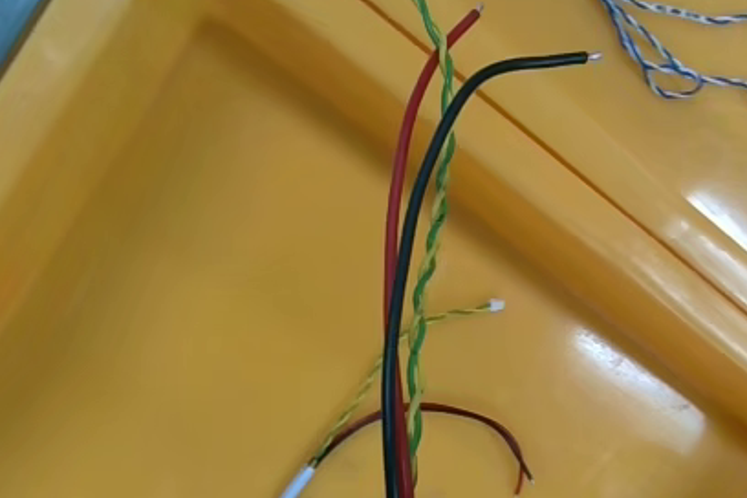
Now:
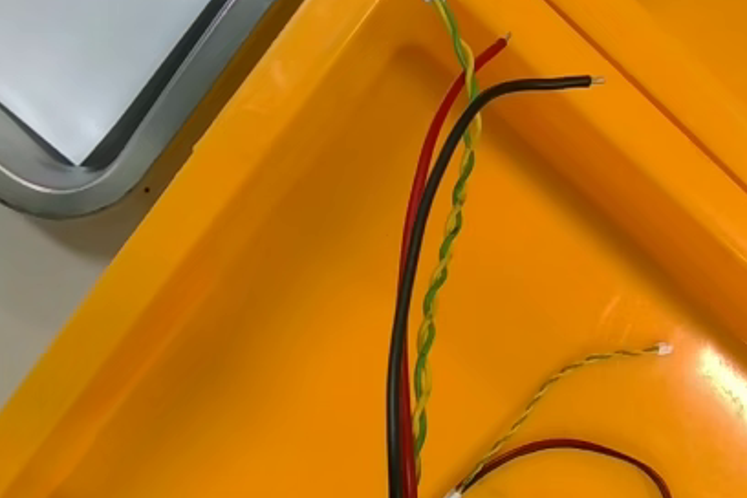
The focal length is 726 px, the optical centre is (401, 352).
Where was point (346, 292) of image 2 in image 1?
[174, 276]
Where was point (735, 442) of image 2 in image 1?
[573, 388]
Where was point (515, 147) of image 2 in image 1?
[327, 118]
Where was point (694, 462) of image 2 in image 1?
[538, 412]
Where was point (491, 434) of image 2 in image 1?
[338, 406]
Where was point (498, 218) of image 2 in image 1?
[319, 190]
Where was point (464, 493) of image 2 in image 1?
[317, 467]
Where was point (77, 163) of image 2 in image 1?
out of view
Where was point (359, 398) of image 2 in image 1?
[200, 383]
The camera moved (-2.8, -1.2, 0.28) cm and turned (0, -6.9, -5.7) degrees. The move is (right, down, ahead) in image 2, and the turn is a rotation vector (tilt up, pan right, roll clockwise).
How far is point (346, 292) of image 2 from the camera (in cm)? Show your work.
Same point in image 1: (174, 276)
Lens distortion: small
Corrected for the turn = (174, 276) rotated by (0, 6.9, 5.7) degrees = (275, 261)
Parallax in x = 275 - 346 = -71 px
Pixels from centre = 275 - 401 = -126 px
Depth = (focal length * move right - pixels from centre * move ahead) / parallax = (726 * (-2.8) - (-126) * 0.28) / (-71) = (-2032.8 - (-35.28)) / (-71) = -1997.52 / (-71) = 28.1 cm
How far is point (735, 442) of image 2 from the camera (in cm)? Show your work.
Same point in image 1: (573, 388)
Lens distortion: small
Corrected for the turn = (573, 388) rotated by (0, 6.9, 5.7) degrees = (664, 411)
Parallax in x = 664 - 735 = -71 px
Pixels from centre = 664 - 401 = 263 px
Depth = (focal length * move right - pixels from centre * move ahead) / parallax = (726 * (-2.8) - 263 * 0.28) / (-71) = (-2032.8 - 73.64) / (-71) = -2106.44 / (-71) = 29.7 cm
